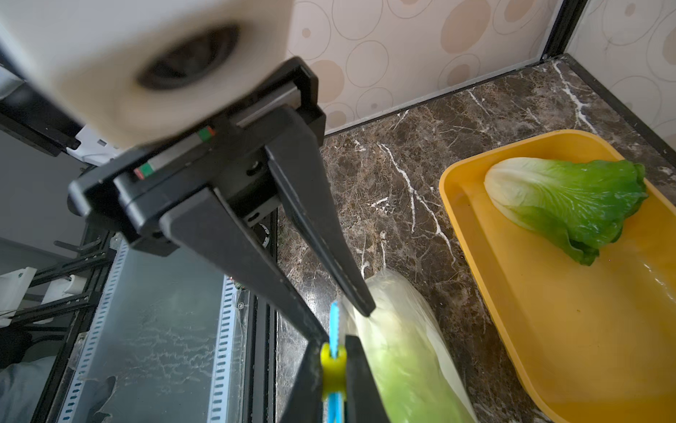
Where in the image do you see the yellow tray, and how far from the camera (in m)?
(589,354), 0.324 m

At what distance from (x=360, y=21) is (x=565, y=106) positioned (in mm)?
447

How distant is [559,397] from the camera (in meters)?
0.31

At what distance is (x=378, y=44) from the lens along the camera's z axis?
55.1 cm

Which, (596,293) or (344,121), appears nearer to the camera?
(596,293)

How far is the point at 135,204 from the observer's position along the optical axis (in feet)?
0.28

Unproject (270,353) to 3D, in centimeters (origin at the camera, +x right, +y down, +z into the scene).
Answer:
(-12.4, 24.3, 44.2)

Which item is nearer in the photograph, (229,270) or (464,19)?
(229,270)

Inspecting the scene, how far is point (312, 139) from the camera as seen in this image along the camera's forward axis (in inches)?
4.07

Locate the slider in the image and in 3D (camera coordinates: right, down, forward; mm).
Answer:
[332, 367], at (-2, 46, 77)

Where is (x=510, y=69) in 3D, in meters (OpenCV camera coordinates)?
(0.447, -0.342, 0.640)

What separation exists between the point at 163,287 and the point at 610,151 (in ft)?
2.90

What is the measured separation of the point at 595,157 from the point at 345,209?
1.371 ft

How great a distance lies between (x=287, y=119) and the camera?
10.2 centimetres

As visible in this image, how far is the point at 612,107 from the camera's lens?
490mm

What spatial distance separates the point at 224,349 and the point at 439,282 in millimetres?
417

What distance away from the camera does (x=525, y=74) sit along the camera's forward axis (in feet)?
1.85

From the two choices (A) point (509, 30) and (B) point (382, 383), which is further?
(A) point (509, 30)

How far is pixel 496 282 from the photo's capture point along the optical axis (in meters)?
0.39
